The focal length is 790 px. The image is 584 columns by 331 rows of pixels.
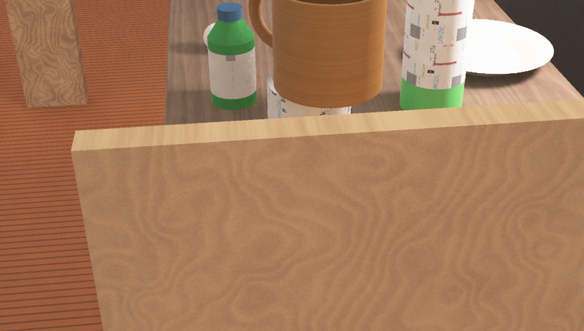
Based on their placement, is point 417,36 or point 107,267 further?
point 417,36

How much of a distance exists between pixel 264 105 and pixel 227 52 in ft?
0.289

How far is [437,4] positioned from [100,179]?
0.577 m

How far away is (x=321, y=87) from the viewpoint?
1.851ft

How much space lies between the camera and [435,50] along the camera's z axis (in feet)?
2.977

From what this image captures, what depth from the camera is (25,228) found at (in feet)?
6.157

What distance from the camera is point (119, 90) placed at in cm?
248.3

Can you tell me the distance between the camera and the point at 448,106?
0.949 m

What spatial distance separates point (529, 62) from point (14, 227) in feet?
4.276

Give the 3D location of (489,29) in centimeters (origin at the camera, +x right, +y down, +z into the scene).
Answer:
(28.7, -19.7, 115.1)

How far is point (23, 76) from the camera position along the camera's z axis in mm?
2327

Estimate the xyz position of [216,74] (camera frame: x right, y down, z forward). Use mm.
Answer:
(-91, -109, 959)

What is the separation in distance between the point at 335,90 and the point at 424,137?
6.66 inches

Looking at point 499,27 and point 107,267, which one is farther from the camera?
point 499,27

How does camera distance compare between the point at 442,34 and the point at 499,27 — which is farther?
the point at 499,27

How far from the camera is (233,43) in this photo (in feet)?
3.062

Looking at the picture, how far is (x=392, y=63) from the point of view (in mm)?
1089

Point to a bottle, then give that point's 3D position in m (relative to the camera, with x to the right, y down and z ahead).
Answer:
[231, 59], at (-0.071, -0.125, 0.942)
